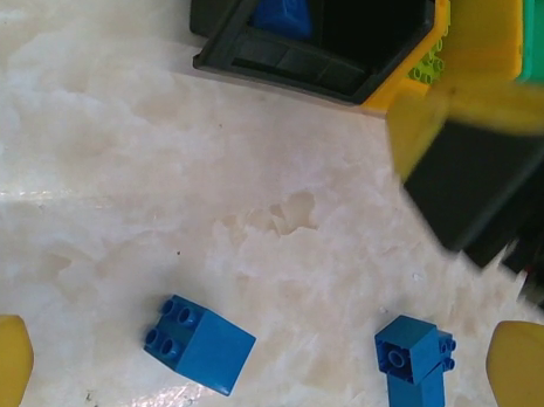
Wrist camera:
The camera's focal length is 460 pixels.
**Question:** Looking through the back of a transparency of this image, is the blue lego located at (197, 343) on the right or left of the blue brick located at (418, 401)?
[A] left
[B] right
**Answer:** B

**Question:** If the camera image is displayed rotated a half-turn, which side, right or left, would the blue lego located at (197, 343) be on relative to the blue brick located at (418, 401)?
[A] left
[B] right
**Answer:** B

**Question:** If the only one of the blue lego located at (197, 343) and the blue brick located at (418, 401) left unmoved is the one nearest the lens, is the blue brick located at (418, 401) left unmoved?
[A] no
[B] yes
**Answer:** A

